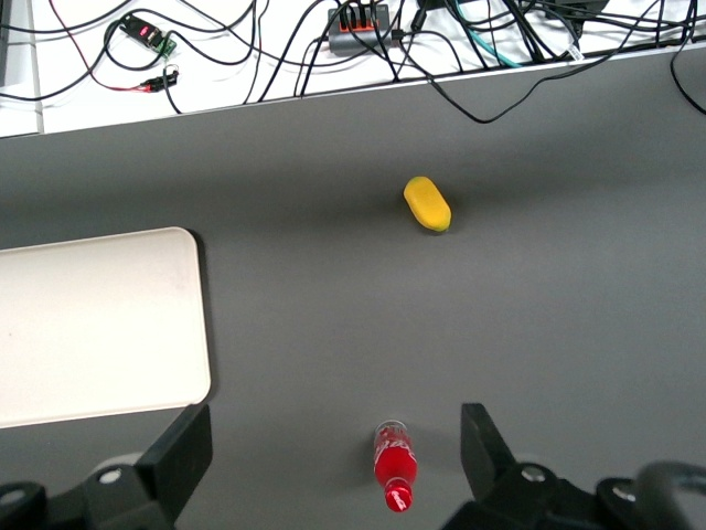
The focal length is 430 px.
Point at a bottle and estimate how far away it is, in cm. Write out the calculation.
Position in the image: (395, 463)
Edges: (374, 466), (416, 466)
Size in pixels = 416 - 374 = 42 px
Actual size: about 4.9 cm
Distance from the camera = focal length * actual size / size in pixels = 430 * 4.9 / 42 = 50.2 cm
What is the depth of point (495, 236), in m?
0.63
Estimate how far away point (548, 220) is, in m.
0.63
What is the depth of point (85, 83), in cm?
67.8
